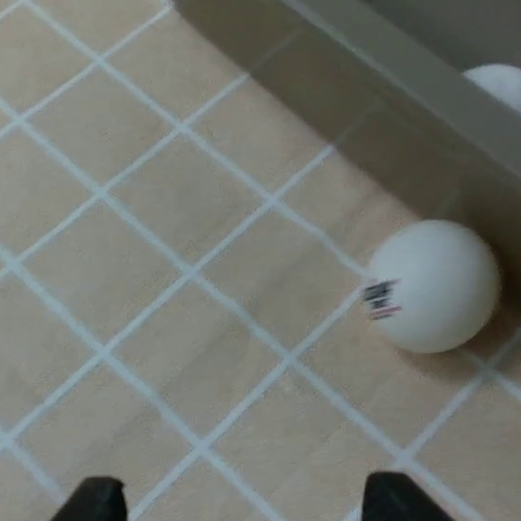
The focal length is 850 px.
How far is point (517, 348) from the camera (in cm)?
27.6
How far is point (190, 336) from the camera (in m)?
0.281
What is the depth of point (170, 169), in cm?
31.2
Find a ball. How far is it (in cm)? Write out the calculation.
Position in the image: (431, 295)
Edge pixels: (385, 333), (480, 238)
Size in the image = √((480 − 385)² + (333 − 238)²) = 134 px
Real size ≈ 3.9 cm
Distance from the camera = focal length × real size / size in the image = 850 × 3.9 / 134 = 24.7 cm
